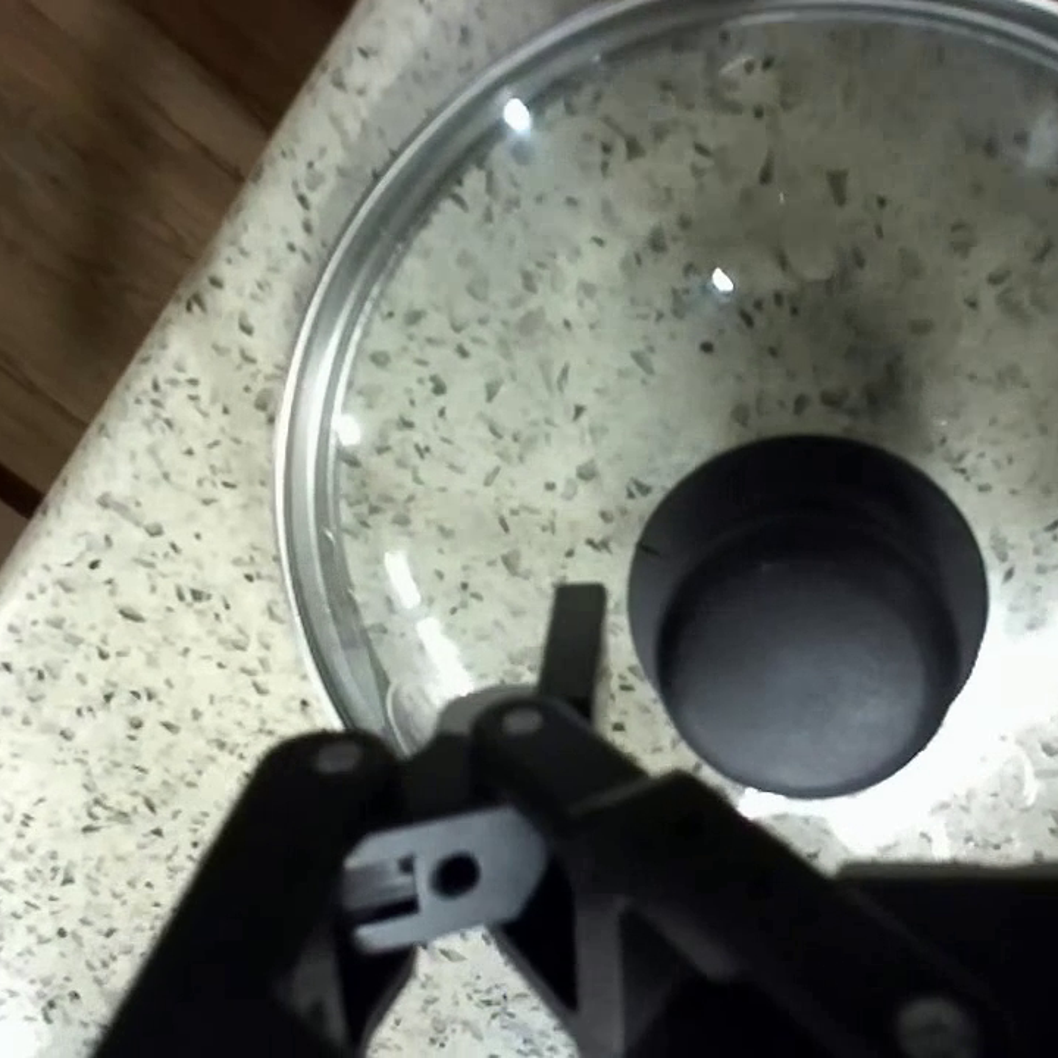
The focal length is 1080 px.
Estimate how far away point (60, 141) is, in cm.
105.0
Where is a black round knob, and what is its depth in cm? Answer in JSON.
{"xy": [805, 592], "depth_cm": 14.2}
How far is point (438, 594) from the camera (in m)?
0.21
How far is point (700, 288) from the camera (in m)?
0.19
